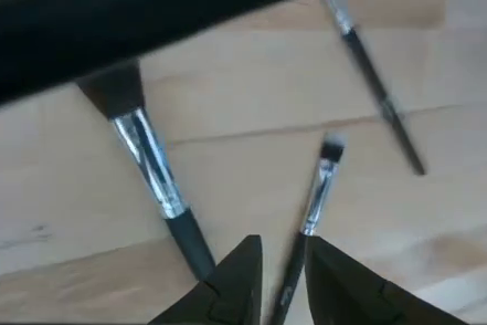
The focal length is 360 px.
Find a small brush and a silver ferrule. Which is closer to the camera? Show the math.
Small brush: pixel (332, 145), depth ≈ 18.7 cm
Silver ferrule: pixel (134, 130), depth ≈ 13.9 cm
Depths: 13.9 < 18.7
Closer: silver ferrule
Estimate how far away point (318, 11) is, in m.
0.16
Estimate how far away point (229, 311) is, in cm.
6.2
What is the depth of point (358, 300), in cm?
6.7
